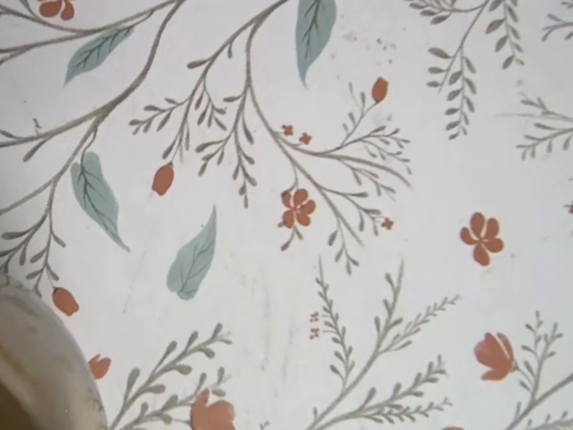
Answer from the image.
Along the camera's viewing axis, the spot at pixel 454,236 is 24.6 cm out.
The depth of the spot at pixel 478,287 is 24.8 cm.
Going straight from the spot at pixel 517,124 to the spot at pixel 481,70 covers 2.3 cm.
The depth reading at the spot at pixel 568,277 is 26.2 cm.
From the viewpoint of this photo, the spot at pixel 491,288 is 25.0 cm away.
